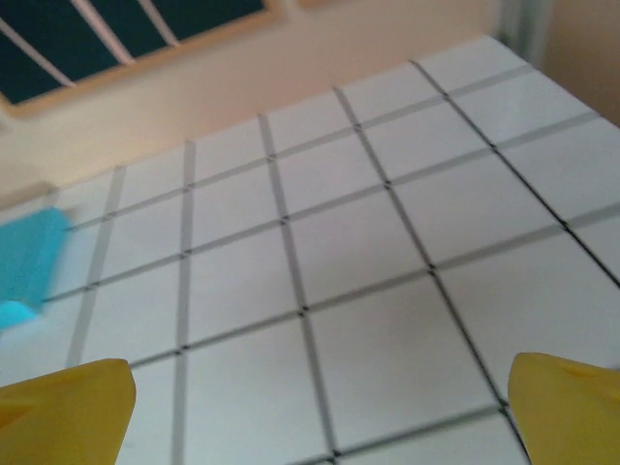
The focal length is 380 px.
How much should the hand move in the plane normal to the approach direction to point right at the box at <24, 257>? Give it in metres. Shift 0.290 metres to the left and 0.116 metres down.
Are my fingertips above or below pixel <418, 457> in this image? In the image, the fingertips are above pixel <418, 457>.
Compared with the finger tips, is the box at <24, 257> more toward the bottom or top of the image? The box at <24, 257> is closer to the top edge than the finger tips.
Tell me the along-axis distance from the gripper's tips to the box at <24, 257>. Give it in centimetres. Estimated 26.3 centimetres.
